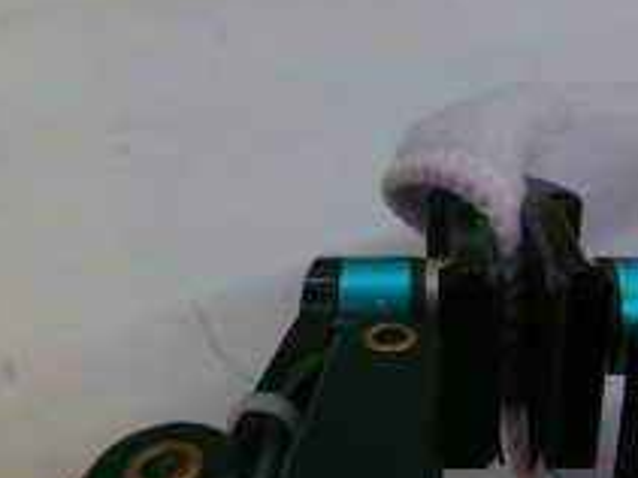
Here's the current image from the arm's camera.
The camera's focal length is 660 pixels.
**Question:** closer to camera: pixel 83,385 or pixel 470,285?
**Answer:** Pixel 470,285.

**Question:** Now determine: pixel 403,352 or pixel 267,49, which is farther from the camera?
**Answer:** Pixel 267,49.

**Question:** camera to pixel 167,415 distance pls
No need to be exact.
**Answer:** Around 0.16 m.

